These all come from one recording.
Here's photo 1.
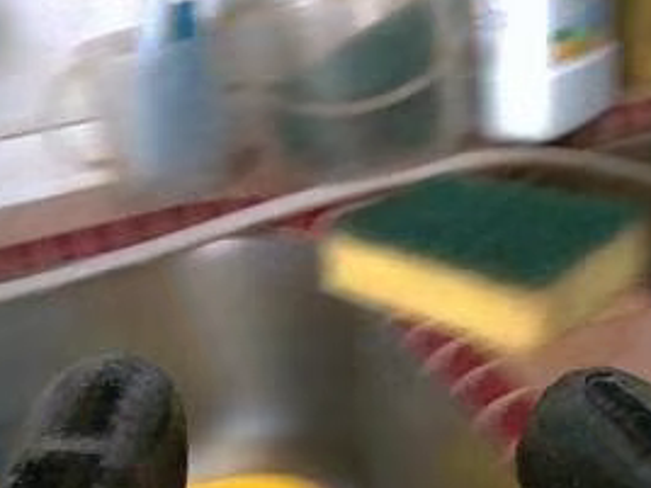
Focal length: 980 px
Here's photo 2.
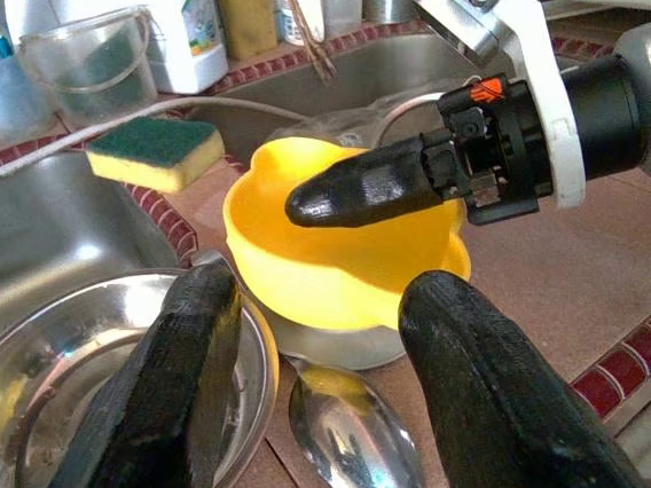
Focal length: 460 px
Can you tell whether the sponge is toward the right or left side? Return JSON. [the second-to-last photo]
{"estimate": "right"}
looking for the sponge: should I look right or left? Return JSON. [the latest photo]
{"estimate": "left"}
